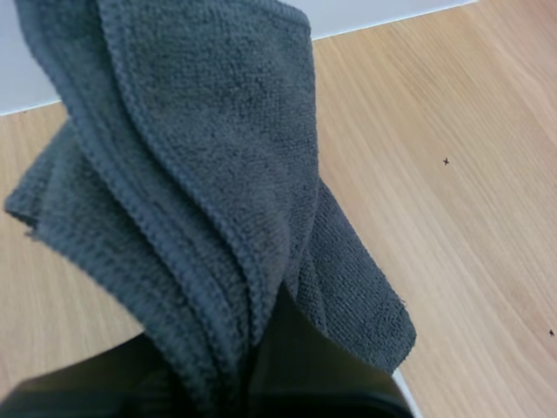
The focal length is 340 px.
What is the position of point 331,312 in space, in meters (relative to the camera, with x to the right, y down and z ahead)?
(0.021, 0.047, 0.151)

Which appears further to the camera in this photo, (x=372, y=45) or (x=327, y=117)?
(x=372, y=45)

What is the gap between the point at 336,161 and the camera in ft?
0.70

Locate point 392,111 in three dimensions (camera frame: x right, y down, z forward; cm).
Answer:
(7.4, -6.6, 23.2)

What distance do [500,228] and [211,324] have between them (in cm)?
21.4

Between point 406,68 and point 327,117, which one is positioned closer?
point 327,117

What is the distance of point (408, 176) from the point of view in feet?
0.72

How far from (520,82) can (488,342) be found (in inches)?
7.91

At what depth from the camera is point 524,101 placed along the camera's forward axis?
25.7 cm

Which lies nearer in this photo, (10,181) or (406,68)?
(10,181)

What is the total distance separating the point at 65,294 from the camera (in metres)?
0.16

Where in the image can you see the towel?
(200, 156)

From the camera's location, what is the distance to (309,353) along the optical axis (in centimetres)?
6.7

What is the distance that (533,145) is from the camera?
0.25 metres

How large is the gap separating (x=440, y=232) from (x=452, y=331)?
0.06 metres

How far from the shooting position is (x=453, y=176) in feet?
0.74

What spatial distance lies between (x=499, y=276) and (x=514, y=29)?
21.2 cm

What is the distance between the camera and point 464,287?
7.97 inches
